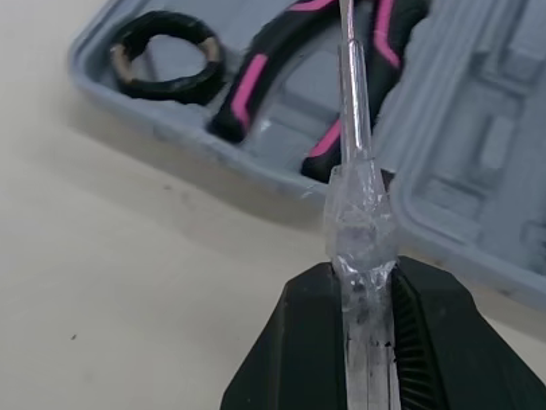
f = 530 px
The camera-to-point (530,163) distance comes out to 20 centimeters.
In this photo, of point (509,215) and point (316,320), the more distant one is point (509,215).
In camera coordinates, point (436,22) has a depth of 21 centimeters.
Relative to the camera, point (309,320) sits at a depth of 7 centimeters.
